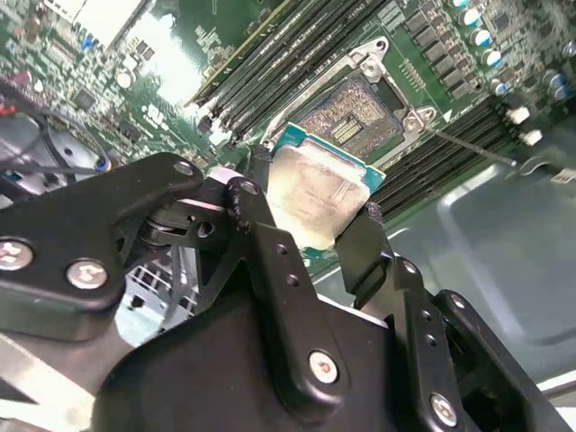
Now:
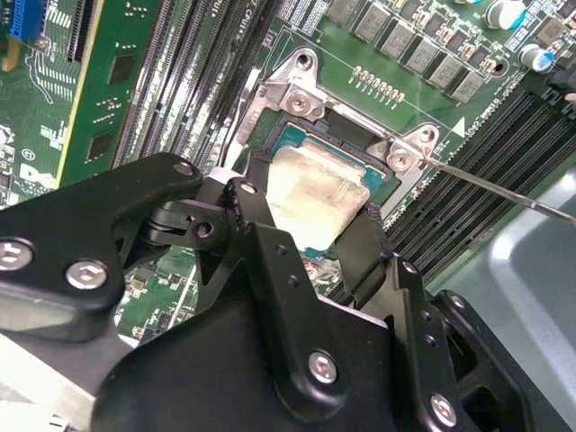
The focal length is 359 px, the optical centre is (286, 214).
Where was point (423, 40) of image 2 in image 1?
[447, 56]
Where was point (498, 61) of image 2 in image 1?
[478, 83]
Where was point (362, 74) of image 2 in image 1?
[408, 64]
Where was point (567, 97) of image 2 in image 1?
[507, 112]
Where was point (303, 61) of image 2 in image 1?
[379, 45]
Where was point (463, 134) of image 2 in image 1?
[447, 120]
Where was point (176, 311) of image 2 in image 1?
hidden
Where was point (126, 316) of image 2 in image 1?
hidden
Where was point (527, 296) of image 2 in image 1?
[456, 226]
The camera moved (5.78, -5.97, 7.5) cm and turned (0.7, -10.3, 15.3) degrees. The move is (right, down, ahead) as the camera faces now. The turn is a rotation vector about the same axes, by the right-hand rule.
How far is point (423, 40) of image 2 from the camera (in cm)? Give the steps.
Match in image 1: (447, 56)
Lens distortion: small
Without the rotation = (447, 56) rotated by (-0.7, 10.3, -15.3) degrees = (476, -2)
Shift in x = 476 - 423 = 53 px
Pixels from centre = 476 - 286 = 190 px
Depth = (focal length × move right - pixels from centre × move ahead) / shift = (359 × 5.78 - 190 × 7.5) / 53 = (2075.02 - 1425) / 53 = 650.02 / 53 = 12.3 cm
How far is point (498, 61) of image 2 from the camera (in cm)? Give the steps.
Match in image 1: (478, 83)
Lens distortion: small
Without the rotation = (478, 83) rotated by (-0.7, 10.3, -15.3) degrees = (521, 13)
Shift in y = 13 - 61 = -48 px
Pixels from centre = 13 - 214 = -201 px
Depth = (focal length × move down - pixels from centre × move ahead) / shift = (359 × (-5.97) - (-201) × 7.5) / (-48) = (-2143.23 - (-1507.5)) / (-48) = -635.73 / (-48) = 13.2 cm
